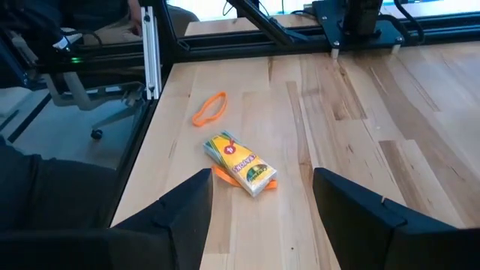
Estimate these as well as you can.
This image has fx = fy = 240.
<question>What is the projected distance from the fingertips to the yellow packet along the approach direction? A rough figure will do.</question>
<answer>~15 cm</answer>
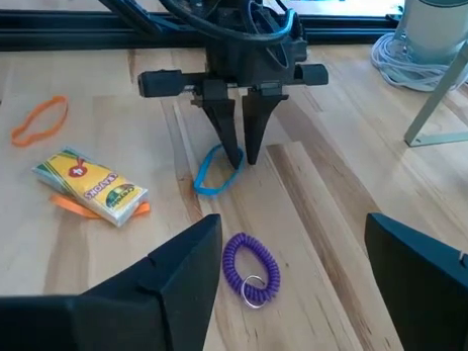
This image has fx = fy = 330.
<question>What is the projected distance from the fingertips to the purple coil along the approach direction? A rough figure will do.</question>
<answer>~11 cm</answer>
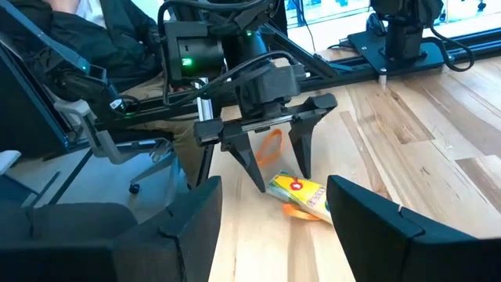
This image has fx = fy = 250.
<question>What is the projected distance from the fingertips to the yellow packet along the approach direction? A rough figure will do.</question>
<answer>~16 cm</answer>
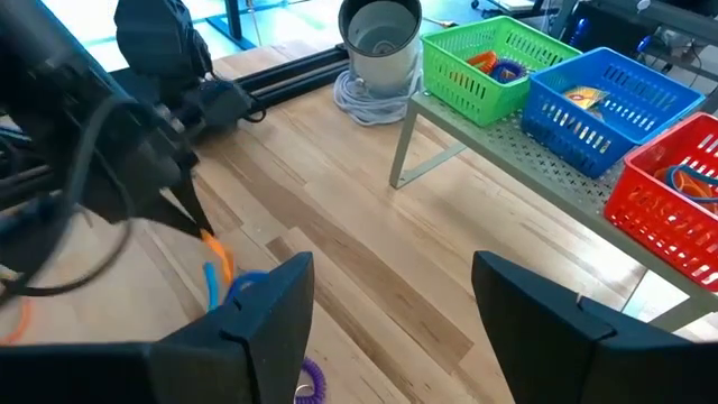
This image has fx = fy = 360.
<question>What is the projected distance from the fingertips to the red basket near (x=671, y=225) along the approach direction? A rough figure will do.</question>
<answer>~14 cm</answer>
